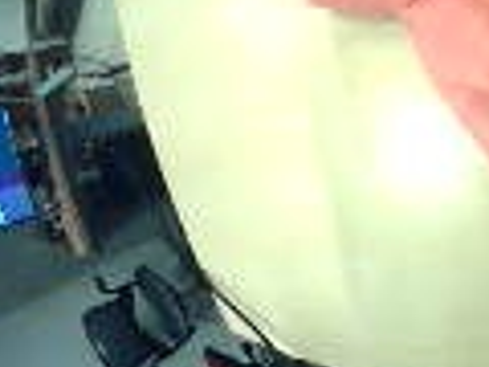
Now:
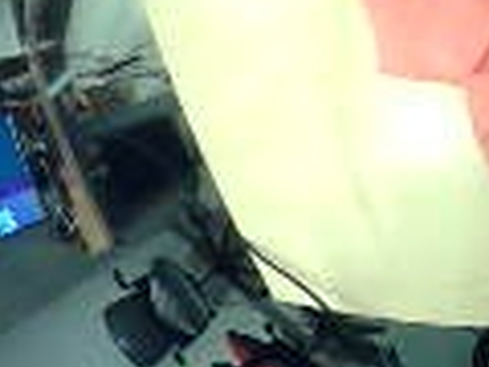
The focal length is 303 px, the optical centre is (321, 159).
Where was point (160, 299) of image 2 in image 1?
[142, 308]
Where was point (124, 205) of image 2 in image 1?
[114, 210]
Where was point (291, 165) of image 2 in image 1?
[244, 193]
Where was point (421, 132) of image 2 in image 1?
[384, 170]
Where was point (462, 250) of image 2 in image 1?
[429, 315]
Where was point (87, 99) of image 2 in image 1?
[86, 100]
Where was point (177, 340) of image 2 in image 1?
[154, 351]
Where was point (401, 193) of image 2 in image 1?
[359, 240]
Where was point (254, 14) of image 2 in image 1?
[213, 20]
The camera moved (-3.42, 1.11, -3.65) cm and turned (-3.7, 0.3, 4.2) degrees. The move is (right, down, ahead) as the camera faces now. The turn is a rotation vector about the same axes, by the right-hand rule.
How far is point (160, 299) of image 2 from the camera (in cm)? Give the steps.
In image 1: (142, 308)
Lens distortion: too large to triangulate
Depth ≈ 156.3 cm
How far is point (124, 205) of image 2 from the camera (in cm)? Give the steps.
In image 1: (114, 210)
Lens distortion: too large to triangulate
Depth ≈ 186.1 cm
